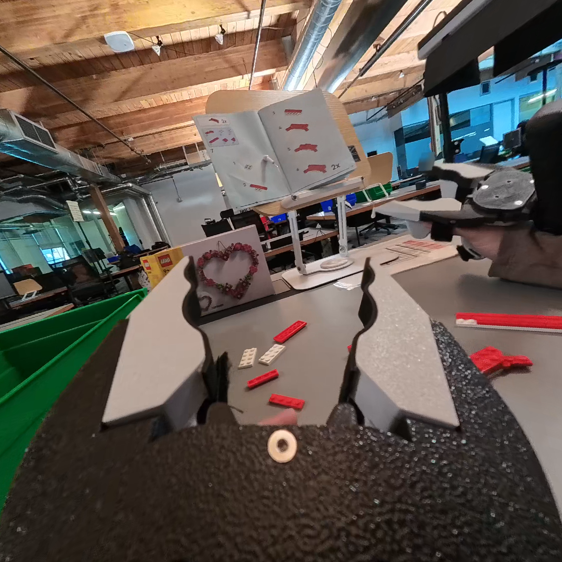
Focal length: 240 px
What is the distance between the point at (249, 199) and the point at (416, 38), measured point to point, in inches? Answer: 276.5in
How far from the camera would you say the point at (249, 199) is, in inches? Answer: 15.7in
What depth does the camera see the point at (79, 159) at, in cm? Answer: 431.6cm
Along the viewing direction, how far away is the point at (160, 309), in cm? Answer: 9.0cm
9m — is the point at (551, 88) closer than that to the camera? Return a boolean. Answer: true
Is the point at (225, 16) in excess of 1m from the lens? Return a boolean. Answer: true
